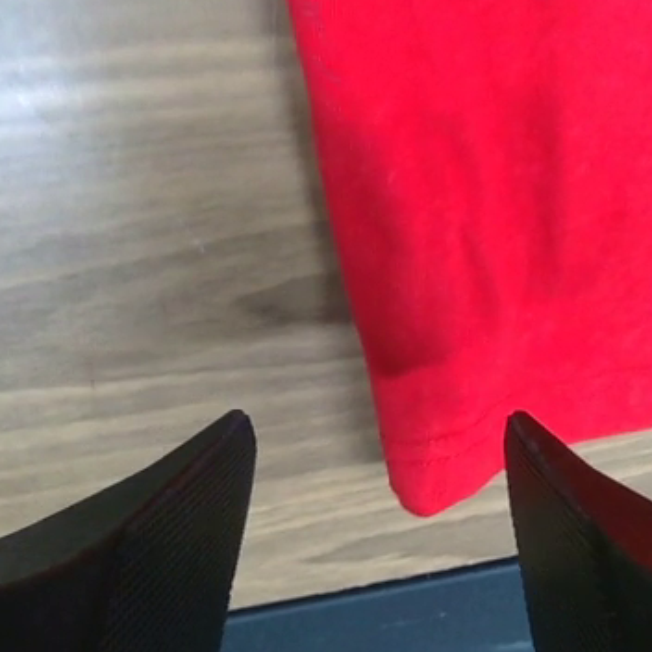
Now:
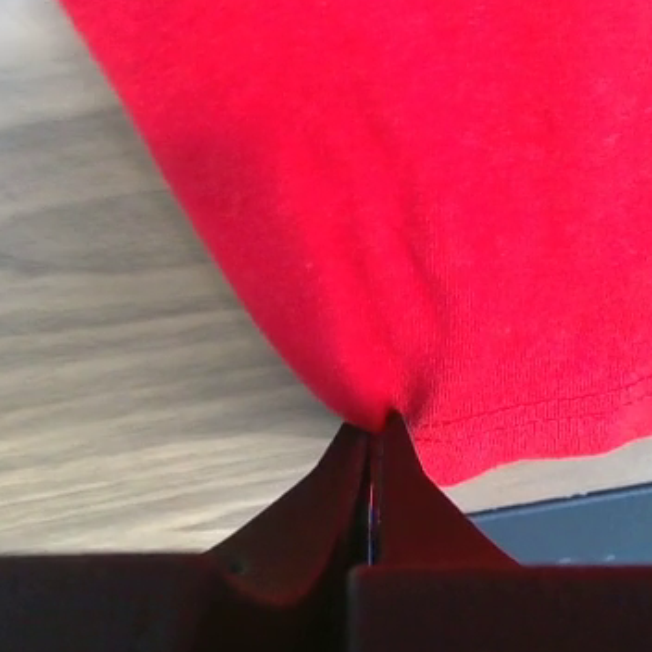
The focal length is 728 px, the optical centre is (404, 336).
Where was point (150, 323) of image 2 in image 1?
[342, 361]
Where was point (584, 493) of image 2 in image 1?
hidden
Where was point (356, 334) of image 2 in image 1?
[472, 371]
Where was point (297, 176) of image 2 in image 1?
[456, 257]
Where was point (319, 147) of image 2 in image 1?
[471, 240]
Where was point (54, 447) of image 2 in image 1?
hidden
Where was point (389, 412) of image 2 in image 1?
moved
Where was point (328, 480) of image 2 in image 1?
on the gripper
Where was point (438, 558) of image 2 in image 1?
on the gripper
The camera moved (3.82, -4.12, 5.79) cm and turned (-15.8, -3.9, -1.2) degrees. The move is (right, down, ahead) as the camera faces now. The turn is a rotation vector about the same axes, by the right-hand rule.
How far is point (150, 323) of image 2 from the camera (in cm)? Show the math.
Match in image 1: (342, 361)
Lens distortion: small
Without the rotation = (342, 361) rotated by (15.8, 3.9, 1.2) degrees = (393, 156)
Parallax in x = 393 - 150 = 243 px
Pixels from centre = 393 - 404 = -11 px
Depth = (focal length * move right - pixels from centre * move ahead) / parallax = (728 * 3.82 - (-11) * 5.79) / 243 = (2780.96 - (-63.69)) / 243 = 2844.65 / 243 = 11.7 cm
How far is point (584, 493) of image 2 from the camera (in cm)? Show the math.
Match in image 1: hidden, so can't triangulate
Depth ~ 19.4 cm
